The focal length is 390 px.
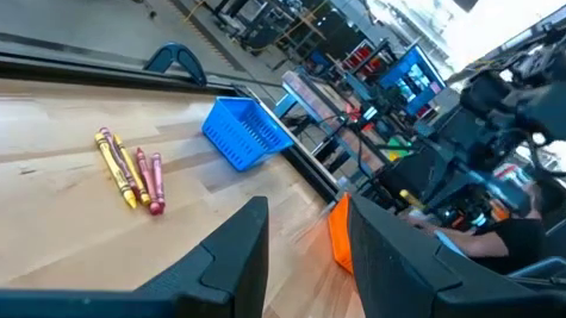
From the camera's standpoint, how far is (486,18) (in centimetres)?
389.3

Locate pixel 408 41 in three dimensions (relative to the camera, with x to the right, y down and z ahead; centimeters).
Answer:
(139.1, -131.5, 427.2)

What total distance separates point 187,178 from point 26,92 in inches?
7.20

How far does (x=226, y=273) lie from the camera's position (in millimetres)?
63

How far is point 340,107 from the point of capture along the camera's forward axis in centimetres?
191.1

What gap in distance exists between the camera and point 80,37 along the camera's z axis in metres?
2.395

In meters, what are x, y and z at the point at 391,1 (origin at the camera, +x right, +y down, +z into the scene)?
(1.184, -1.721, 4.177)

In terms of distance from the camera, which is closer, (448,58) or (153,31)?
(153,31)

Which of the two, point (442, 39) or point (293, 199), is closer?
point (293, 199)

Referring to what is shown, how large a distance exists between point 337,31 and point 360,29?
0.838 feet

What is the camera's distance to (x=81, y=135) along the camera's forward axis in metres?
0.368

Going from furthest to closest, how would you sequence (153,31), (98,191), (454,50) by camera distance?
(454,50)
(153,31)
(98,191)

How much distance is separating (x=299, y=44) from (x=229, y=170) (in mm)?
4226

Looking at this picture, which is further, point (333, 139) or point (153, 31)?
point (153, 31)

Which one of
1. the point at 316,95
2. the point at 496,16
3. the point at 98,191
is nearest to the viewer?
the point at 98,191

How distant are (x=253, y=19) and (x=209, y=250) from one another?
190.90 inches

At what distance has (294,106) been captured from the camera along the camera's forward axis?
1.881 meters

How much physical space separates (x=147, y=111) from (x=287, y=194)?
26.8 cm

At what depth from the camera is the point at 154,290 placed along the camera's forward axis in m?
0.059

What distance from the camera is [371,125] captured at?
1993mm

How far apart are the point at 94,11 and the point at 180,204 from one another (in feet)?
9.850

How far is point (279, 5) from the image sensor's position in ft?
14.601

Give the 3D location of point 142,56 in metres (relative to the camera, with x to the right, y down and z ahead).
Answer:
(-1.069, -0.779, 2.891)
